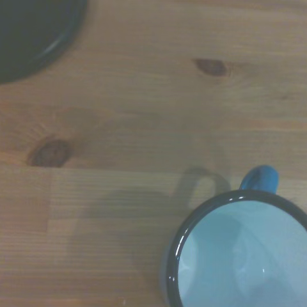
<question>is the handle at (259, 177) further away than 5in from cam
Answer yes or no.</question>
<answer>yes</answer>
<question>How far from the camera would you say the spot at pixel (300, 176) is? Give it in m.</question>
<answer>That's 0.296m.</answer>
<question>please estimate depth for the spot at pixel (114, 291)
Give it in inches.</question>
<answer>The spot at pixel (114, 291) sits about 10.5in away.</answer>
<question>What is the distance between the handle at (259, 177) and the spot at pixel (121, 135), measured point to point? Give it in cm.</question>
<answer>10.4cm</answer>
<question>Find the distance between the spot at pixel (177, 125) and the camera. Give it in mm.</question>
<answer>Roughly 296mm from the viewpoint.</answer>
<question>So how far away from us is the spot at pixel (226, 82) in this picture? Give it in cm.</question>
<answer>Maybe 30.7cm.</answer>
